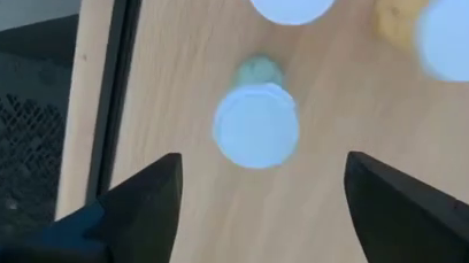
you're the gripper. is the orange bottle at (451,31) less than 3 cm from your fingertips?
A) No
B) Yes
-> A)
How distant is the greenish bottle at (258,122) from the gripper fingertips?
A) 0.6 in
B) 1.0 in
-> A)
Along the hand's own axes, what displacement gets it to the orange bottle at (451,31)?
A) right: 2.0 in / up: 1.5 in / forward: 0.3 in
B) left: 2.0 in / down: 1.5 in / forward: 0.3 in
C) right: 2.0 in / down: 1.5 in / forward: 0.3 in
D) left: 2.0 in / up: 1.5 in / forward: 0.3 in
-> A)
